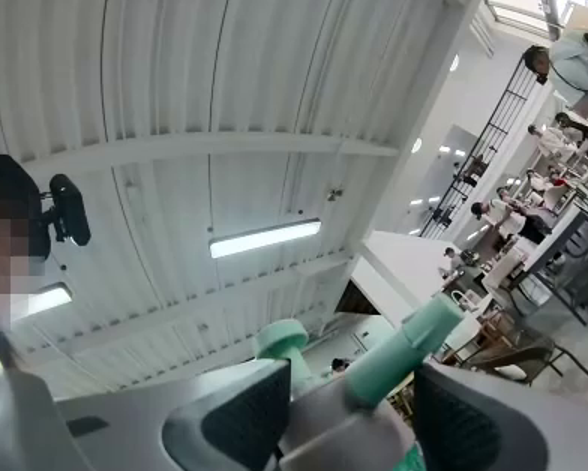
The distance from the camera to the spot at pixel <393, 138> is 2.62 m.
By my estimate, the spot at pixel <143, 255> is 2.13 m from the camera.
The spot at pixel <225, 131> sits 1.80 m from the camera.
